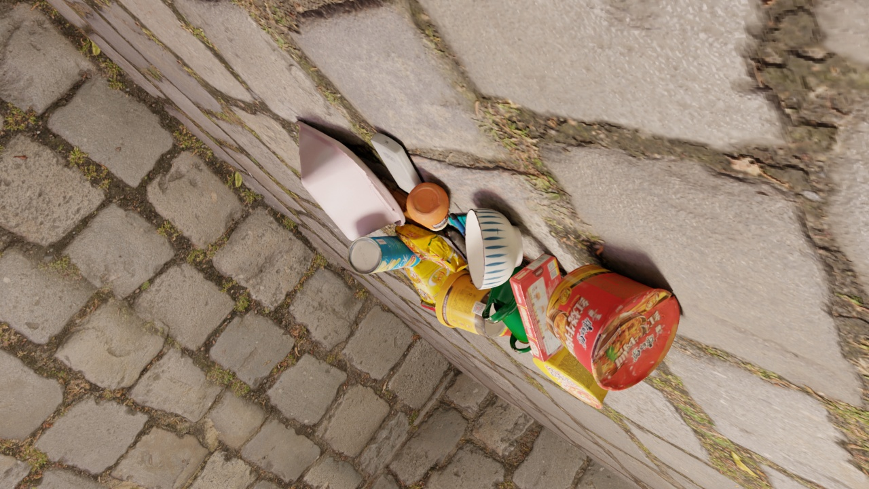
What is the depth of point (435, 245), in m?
1.158
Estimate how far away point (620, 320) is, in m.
0.718
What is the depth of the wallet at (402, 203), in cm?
118.1
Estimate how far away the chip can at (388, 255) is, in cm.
121.8
